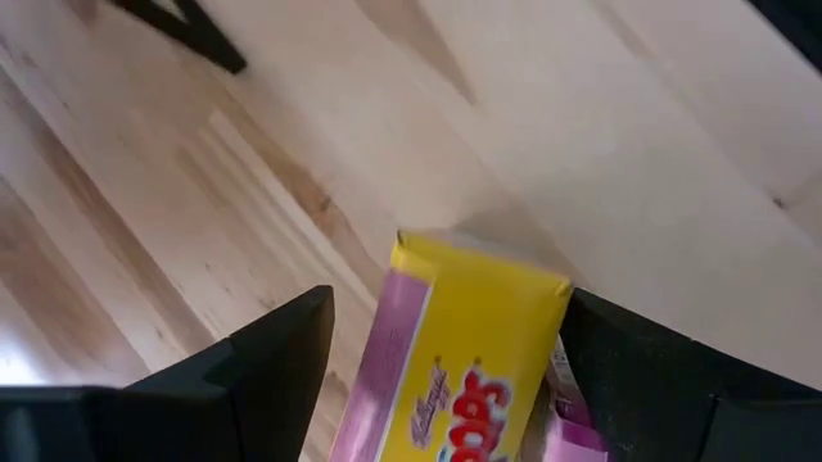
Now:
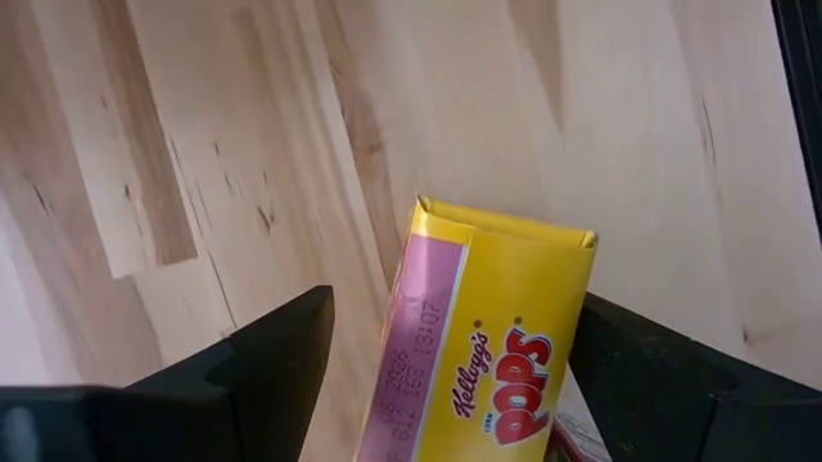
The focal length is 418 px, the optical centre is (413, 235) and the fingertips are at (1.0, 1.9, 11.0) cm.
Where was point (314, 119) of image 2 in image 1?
[268, 207]
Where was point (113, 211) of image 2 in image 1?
[152, 346]
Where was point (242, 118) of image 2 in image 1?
[215, 235]
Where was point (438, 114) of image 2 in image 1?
[364, 150]
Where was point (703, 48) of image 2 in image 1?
out of view
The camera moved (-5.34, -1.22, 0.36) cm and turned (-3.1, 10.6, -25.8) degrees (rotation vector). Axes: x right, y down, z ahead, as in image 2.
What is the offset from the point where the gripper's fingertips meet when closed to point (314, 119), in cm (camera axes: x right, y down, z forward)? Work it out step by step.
Match in image 1: (268, 207)
Lens distortion: small
With the camera's turn undone = (268, 207) rotated by (3.1, -10.6, 25.8) degrees = (211, 97)
Shift in x = 211 − 314 = -103 px
Pixels from centre = 211 − 413 = -202 px
Depth = (focal length × move right − pixels from centre × move ahead) / shift = (418 × (-5.34) − (-202) × 0.36) / (-103) = (-2232.12 − (-72.72)) / (-103) = -2159.4 / (-103) = 21.0 cm
Right of the camera = (x − centre x) × depth / focal length = (314 − 413) × 21.0 / 418 = -5.0 cm
Down from the camera = (y − centre y) × depth / focal length = (119 − 235) × 21.0 / 418 = -5.8 cm
Offset = (right, down, depth) − fingertips = (-5.0, -5.8, 21.0) − (1.0, 1.9, 11.0) = (-6.0, -7.7, 10.0) cm
Would closing now pinch that exact spot? no
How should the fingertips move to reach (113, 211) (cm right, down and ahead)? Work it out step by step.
Match in image 1: (152, 346)
Lens distortion: small
With the camera's turn undone = (152, 346) rotated by (3.1, -10.6, 25.8) degrees = (11, 177)
Shift in x = 11 − 113 = -102 px
Pixels from centre = 11 − 413 = -402 px
Depth = (focal length × move right − pixels from centre × move ahead) / shift = (418 × (-5.34) − (-402) × 0.36) / (-102) = (-2232.12 − (-144.72)) / (-102) = -2087.4 / (-102) = 20.5 cm
Right of the camera ≈ -15.0 cm
Down from the camera ≈ -1.2 cm
Offset = (right, down, depth) − fingertips = (-15.0, -1.2, 20.5) − (1.0, 1.9, 11.0) = (-16.0, -3.1, 9.5) cm
Would closing now pinch that exact spot? no
